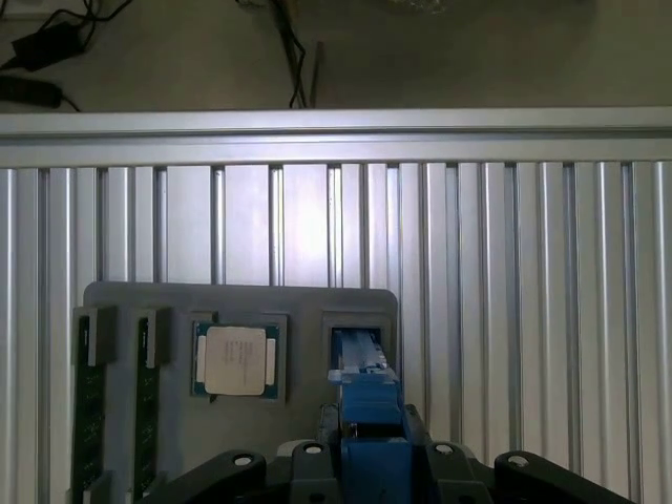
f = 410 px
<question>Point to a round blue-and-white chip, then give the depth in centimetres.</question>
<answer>No round blue-and-white chip in view, so I can't say.</answer>
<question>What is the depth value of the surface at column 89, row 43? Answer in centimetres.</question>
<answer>112.7 cm.</answer>
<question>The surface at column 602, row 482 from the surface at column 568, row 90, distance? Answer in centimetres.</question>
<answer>Somewhere around 115.3 cm.</answer>
